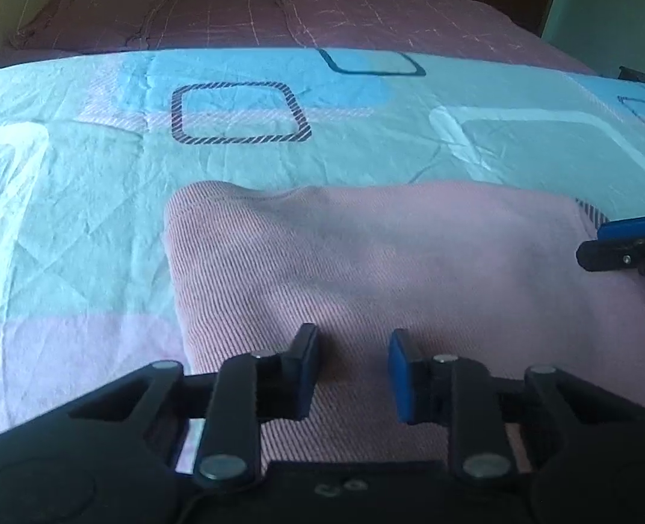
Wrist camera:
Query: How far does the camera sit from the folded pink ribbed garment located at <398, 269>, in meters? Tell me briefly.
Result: The folded pink ribbed garment located at <398, 269> appears at a camera distance of 0.199m.
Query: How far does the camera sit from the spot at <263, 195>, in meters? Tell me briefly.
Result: The spot at <263, 195> appears at a camera distance of 0.231m.
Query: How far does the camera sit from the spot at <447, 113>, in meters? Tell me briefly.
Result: The spot at <447, 113> appears at a camera distance of 0.389m.
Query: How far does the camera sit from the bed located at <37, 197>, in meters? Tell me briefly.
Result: The bed located at <37, 197> appears at a camera distance of 0.244m.
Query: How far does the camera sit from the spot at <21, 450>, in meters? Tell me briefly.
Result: The spot at <21, 450> appears at a camera distance of 0.057m.
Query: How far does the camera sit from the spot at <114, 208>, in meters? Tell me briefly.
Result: The spot at <114, 208> appears at a camera distance of 0.249m.
